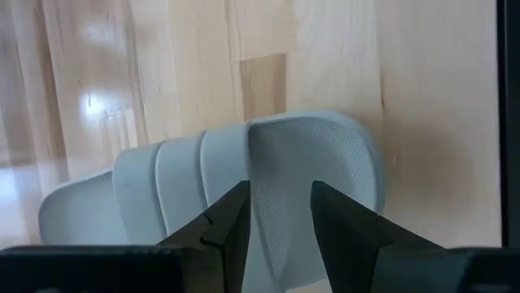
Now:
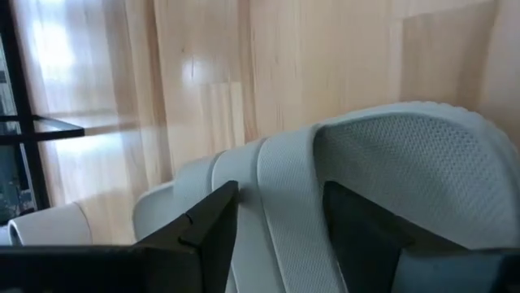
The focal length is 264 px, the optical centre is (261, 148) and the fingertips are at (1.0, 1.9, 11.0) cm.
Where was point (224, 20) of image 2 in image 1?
[116, 58]
